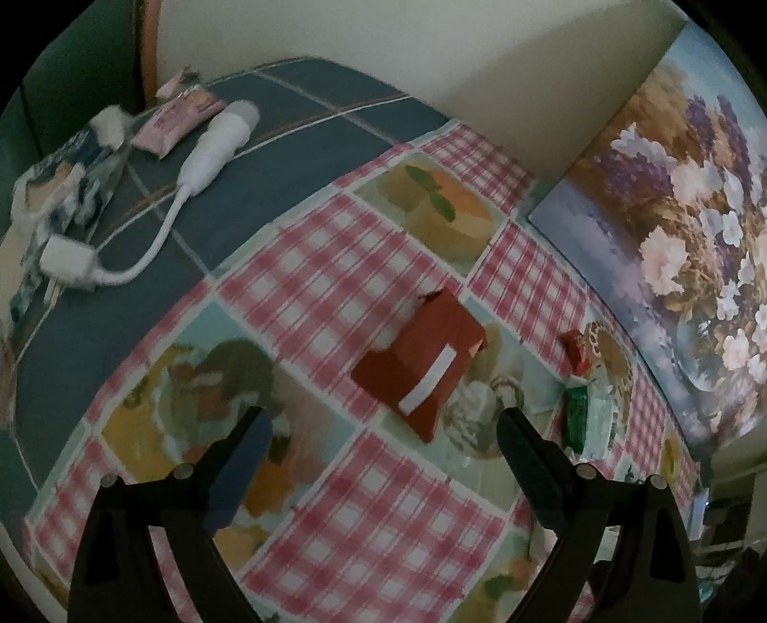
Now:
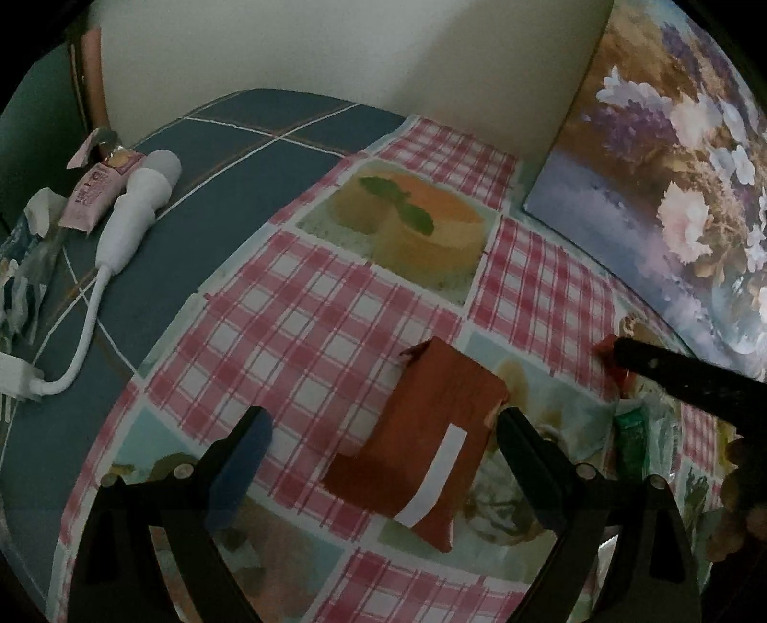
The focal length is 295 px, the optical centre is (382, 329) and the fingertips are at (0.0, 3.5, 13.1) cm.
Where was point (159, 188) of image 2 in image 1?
[241, 132]
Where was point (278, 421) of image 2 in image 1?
[325, 325]
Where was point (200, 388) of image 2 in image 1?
[267, 293]
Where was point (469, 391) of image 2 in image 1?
[461, 328]
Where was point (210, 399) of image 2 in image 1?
[274, 302]
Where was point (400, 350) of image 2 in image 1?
[418, 295]
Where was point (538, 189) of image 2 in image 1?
[543, 205]
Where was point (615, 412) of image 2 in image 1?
[566, 385]
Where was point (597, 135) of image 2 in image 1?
[603, 175]
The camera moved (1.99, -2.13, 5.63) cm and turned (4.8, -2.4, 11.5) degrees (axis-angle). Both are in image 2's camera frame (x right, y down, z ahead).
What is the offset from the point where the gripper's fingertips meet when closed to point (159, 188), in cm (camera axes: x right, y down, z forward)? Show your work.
In image 1: (241, 132)
Lens distortion: too large to triangulate
Estimated depth ~ 14.5 cm
Right of the camera ~ -15.7 cm
Down from the camera ~ -9.9 cm
From the fingertips = (right, down, depth) - fingertips = (-15.7, -9.9, 14.5) - (0.0, 3.5, 13.1) = (-15.7, -13.4, 1.4) cm
Between the fingers? no
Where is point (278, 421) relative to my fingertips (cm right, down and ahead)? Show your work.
In image 1: (325, 325)
Lens distortion: too large to triangulate
Estimated depth ~ 11.7 cm
Right of the camera ~ -4.5 cm
Down from the camera ~ 3.9 cm
From the fingertips = (right, down, depth) - fingertips = (-4.5, 3.9, 11.7) - (0.0, 3.5, 13.1) = (-4.5, 0.4, -1.4) cm
Between the fingers? maybe
